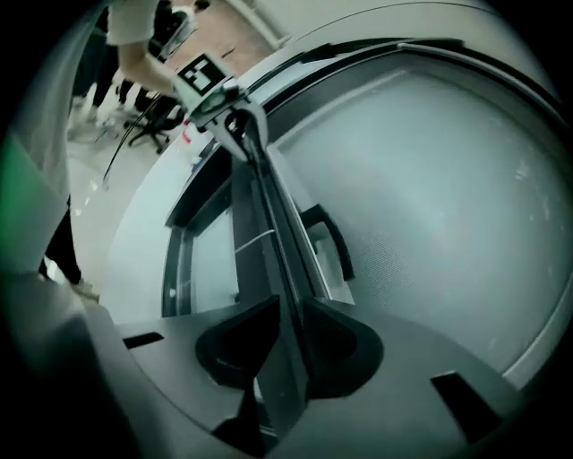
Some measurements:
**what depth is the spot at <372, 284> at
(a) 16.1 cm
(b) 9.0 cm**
a

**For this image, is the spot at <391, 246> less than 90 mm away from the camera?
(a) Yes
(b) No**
b

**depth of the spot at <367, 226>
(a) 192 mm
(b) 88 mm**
a

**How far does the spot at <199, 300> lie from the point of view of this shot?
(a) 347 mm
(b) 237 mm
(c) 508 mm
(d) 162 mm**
c

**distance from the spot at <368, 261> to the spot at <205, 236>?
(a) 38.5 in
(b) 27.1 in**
b

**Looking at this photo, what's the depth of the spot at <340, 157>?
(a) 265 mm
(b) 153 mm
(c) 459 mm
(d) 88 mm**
a

